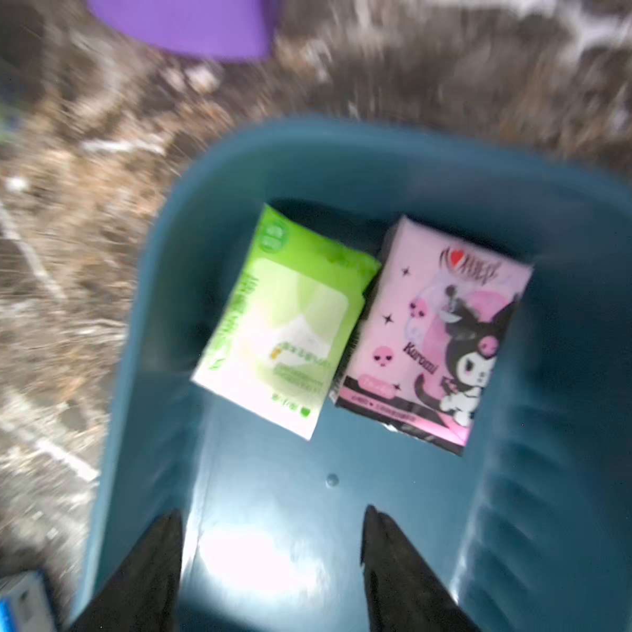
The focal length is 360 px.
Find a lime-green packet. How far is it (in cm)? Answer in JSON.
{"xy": [277, 343], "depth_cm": 13.7}
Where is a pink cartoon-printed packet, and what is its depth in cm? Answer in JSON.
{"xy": [425, 347], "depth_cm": 13.1}
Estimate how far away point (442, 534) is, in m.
0.164
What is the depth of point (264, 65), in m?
0.170
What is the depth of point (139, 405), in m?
0.120
